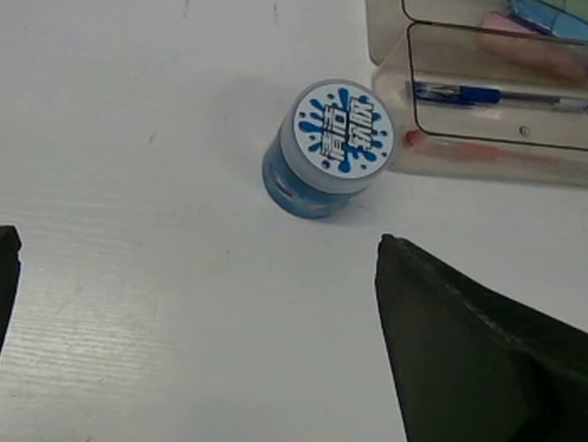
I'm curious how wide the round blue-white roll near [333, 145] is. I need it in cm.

5.7 cm.

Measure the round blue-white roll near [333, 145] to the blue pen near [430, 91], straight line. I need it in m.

0.136 m.

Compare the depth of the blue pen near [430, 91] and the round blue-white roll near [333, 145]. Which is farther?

The blue pen.

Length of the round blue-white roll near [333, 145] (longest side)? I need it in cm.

8.8 cm.

